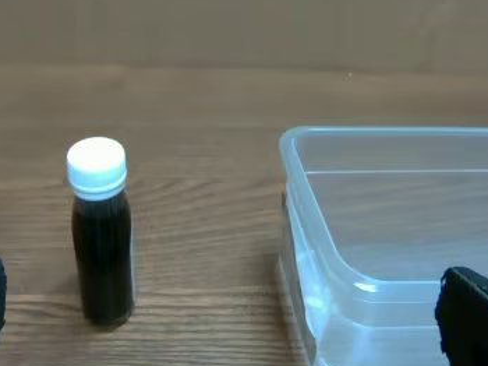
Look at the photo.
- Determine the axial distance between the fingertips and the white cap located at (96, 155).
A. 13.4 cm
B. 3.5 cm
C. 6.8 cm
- A
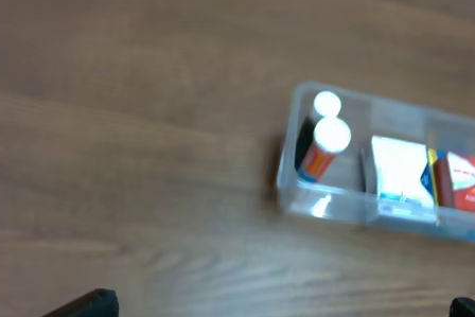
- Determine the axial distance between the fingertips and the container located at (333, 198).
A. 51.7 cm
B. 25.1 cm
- B
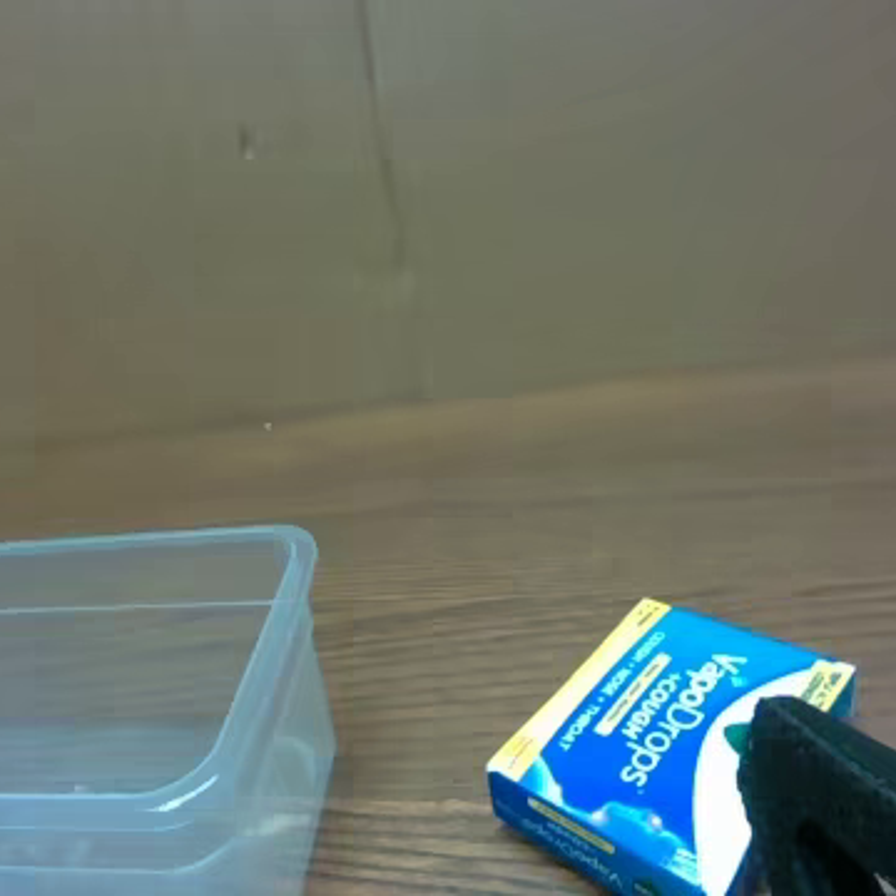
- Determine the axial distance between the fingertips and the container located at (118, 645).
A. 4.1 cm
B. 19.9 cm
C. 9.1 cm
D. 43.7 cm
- B
